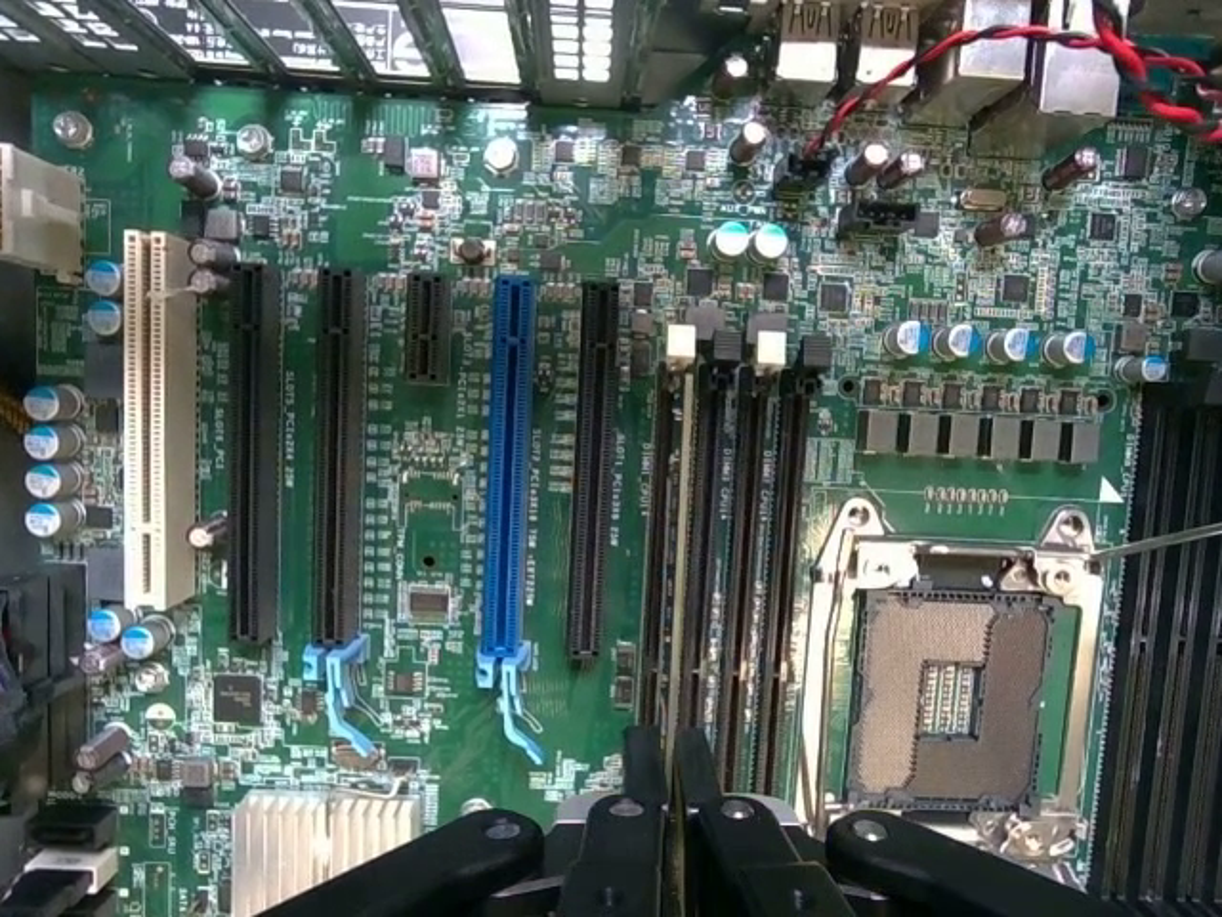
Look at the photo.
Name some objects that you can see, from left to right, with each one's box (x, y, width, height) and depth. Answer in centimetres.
1. green motherboard: [32, 78, 1190, 839], 18.9 cm
2. silver heatsink: [231, 791, 191, 126], 19.0 cm

